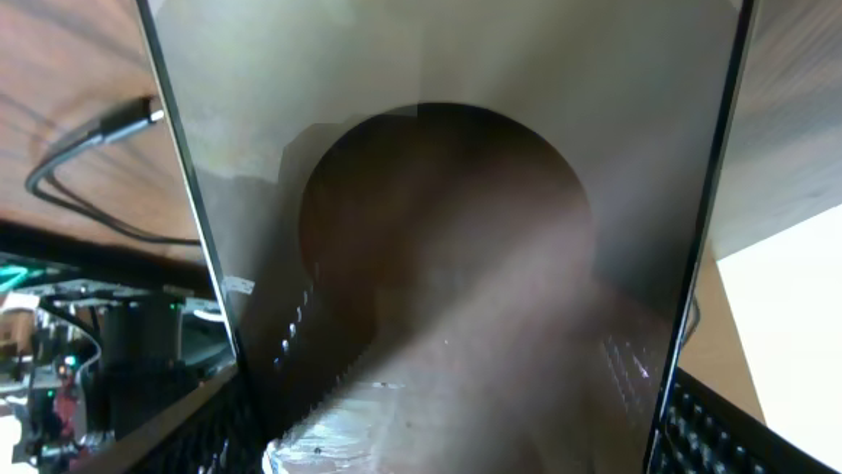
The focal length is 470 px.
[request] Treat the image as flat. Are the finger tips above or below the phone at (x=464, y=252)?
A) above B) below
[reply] B
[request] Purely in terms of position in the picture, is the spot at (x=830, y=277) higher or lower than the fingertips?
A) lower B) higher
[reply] B
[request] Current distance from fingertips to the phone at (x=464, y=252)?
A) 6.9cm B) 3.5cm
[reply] B
